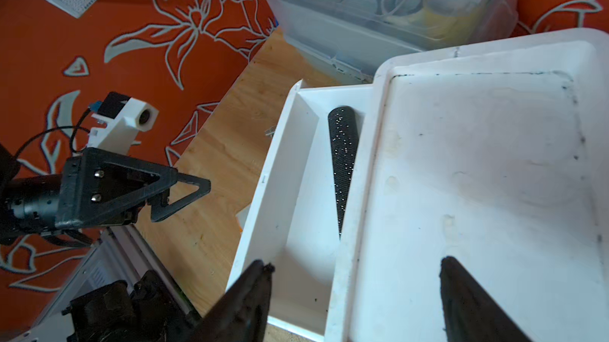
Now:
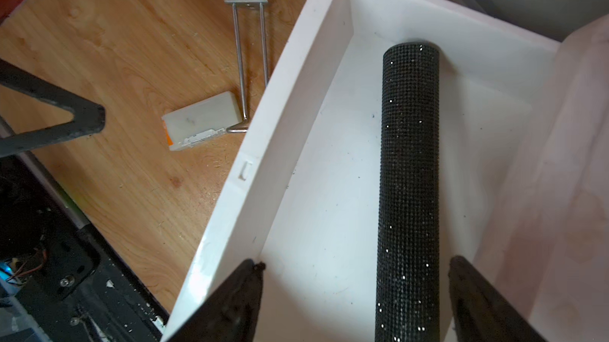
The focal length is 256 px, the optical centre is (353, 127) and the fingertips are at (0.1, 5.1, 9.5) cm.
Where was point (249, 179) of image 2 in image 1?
[266, 183]
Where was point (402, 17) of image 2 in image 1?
[333, 100]
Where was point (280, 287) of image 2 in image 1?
[297, 263]
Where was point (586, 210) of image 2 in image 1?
[391, 137]
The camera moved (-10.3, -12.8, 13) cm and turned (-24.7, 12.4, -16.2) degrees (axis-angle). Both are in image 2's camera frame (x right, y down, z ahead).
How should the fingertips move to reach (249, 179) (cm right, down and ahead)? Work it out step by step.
In image 1: (266, 183)
Lens distortion: small
Corrected for the turn = (266, 183) rotated by (24.7, -12.4, 16.2) degrees = (198, 33)
Disparity in y = 33 - 179 = -146 px
Pixels from centre = 33 - 127 = -94 px
Depth = (focal length × move down - pixels from centre × move ahead) / disparity = (256 × (-12.8) - (-94) × 13) / (-146) = (-3276.8 - (-1222)) / (-146) = -2054.8 / (-146) = 14.1 cm
Right of the camera ≈ -5.7 cm
Down from the camera ≈ 2.7 cm
Offset = (right, down, depth) - fingertips = (-5.7, 2.7, 14.1) - (0.1, 5.1, 9.5) = (-5.8, -2.4, 4.6) cm
If I closed now, would that point be between the fingertips? no
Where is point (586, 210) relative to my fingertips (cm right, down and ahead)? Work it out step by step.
In image 1: (391, 137)
Lens distortion: small
Corrected for the turn = (391, 137) rotated by (24.7, -12.4, 16.2) degrees = (348, 26)
Disparity in x = 348 - 586 = -238 px
Pixels from centre = 348 - 353 = -5 px
Depth = (focal length × move right - pixels from centre × move ahead) / disparity = (256 × (-10.3) - (-5) × 13) / (-238) = (-2636.8 - (-65)) / (-238) = -2571.8 / (-238) = 10.8 cm
Right of the camera ≈ 9.9 cm
Down from the camera ≈ 3.3 cm
Offset = (right, down, depth) - fingertips = (9.9, 3.3, 10.8) - (0.1, 5.1, 9.5) = (9.8, -1.8, 1.3) cm
If I closed now, would that point be between the fingertips? no
